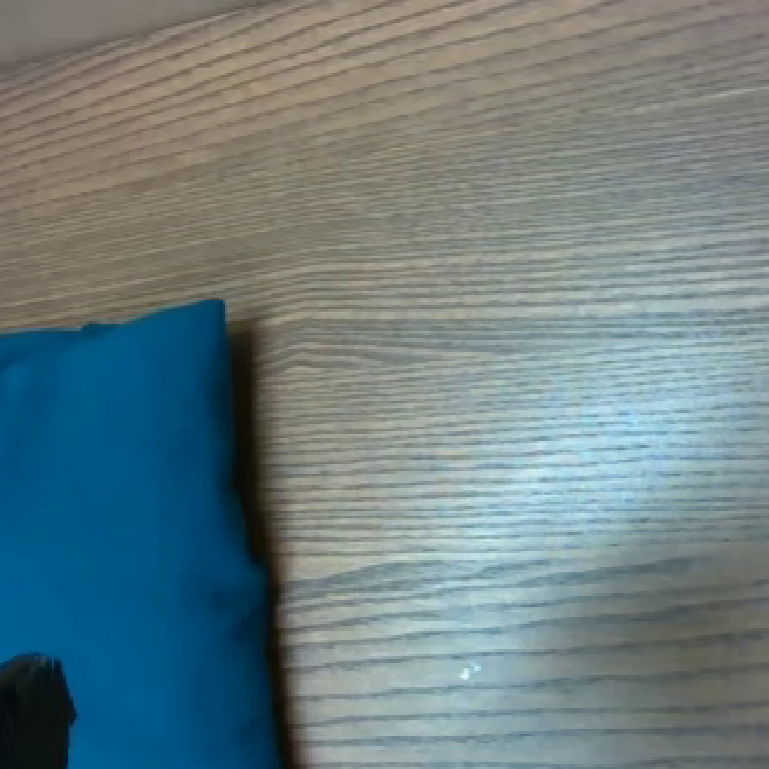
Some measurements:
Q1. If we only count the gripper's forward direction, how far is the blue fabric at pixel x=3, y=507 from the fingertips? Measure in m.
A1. 0.179 meters.

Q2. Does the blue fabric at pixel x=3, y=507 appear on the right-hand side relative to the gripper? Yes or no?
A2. No.

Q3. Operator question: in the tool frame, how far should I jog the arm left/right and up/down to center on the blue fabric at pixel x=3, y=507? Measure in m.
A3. Left: 0.163 meters / down: 0.082 meters.

